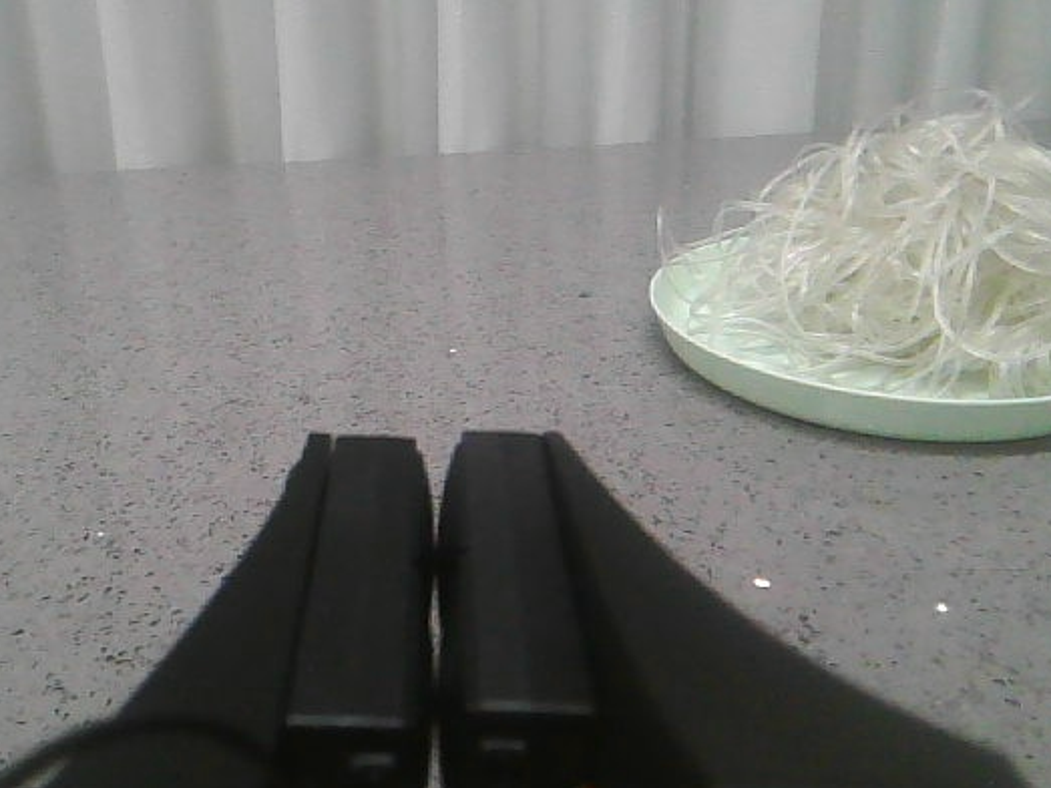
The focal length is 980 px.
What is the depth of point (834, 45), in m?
0.80
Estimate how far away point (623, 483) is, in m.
0.31
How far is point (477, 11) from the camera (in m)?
0.76
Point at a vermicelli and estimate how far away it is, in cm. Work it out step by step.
Pixel: (917, 248)
Opposite edges: (869, 129), (869, 388)
Apparent size = 388 - 129 = 259 px
Real size ≈ 9.8 cm
Depth = focal length * real size / apparent size = 980 * 9.8 / 259 = 37.1 cm
